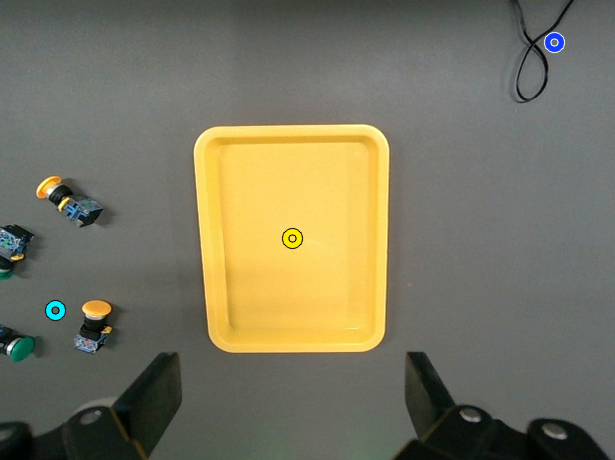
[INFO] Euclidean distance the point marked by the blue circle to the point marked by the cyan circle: 33.0 inches
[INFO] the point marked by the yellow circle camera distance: 22.7 inches
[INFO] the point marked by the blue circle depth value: 20.1 inches
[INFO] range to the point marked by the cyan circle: 24.3 inches
